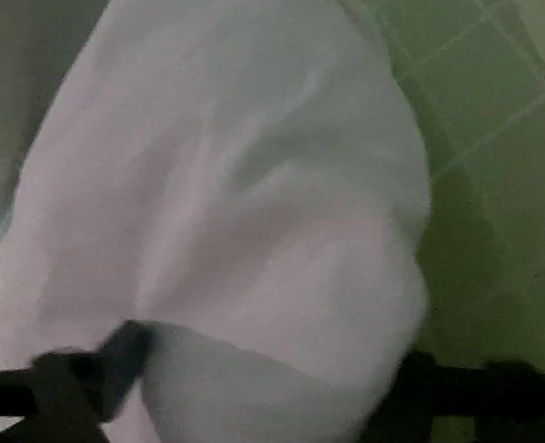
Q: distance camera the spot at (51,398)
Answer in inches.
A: 3 in.
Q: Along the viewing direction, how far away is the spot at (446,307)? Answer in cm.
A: 17 cm.
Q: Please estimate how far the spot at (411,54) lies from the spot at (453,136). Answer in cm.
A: 5 cm.
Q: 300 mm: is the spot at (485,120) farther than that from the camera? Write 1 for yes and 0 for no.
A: 0
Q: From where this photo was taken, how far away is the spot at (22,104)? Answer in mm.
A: 462 mm.
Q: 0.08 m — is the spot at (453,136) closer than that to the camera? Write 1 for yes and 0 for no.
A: 0
